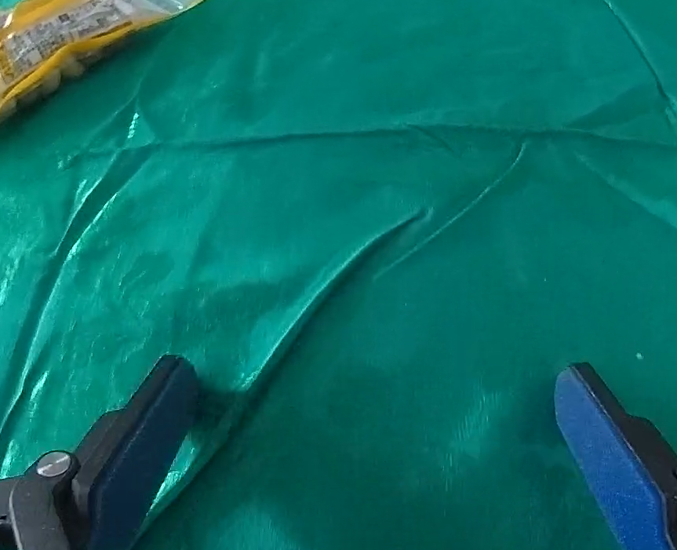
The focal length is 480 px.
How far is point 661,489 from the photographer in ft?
0.20

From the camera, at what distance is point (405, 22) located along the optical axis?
20.7 centimetres

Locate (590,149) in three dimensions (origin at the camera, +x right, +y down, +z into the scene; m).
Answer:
(0.092, -0.045, 0.156)

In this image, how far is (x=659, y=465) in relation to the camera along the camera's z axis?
6.7 cm

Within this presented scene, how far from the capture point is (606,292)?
0.13m

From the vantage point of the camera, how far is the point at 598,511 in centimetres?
9.5

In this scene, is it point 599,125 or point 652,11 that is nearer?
point 599,125

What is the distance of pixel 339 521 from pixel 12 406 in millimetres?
98

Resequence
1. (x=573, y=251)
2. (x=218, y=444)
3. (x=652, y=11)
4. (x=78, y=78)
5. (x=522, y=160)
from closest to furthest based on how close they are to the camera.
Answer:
(x=218, y=444) → (x=573, y=251) → (x=522, y=160) → (x=78, y=78) → (x=652, y=11)

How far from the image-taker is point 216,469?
0.353 feet

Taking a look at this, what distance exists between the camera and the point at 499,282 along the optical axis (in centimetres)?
13.0

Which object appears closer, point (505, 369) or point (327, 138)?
point (505, 369)

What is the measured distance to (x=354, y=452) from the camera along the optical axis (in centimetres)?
10.9

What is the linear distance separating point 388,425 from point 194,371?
1.94 inches

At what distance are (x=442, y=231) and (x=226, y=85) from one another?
111 mm

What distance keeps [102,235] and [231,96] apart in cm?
7.6

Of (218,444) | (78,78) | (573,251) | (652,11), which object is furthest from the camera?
(652,11)

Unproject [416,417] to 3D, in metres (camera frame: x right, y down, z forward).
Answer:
(0.018, 0.034, 0.112)

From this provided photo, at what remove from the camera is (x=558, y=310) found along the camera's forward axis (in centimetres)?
12.5

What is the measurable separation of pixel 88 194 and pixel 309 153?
8.2 cm

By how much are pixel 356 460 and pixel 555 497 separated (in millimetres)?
49

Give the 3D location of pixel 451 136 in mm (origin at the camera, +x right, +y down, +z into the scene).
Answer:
(39, -48, 162)

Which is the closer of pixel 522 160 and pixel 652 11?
pixel 522 160
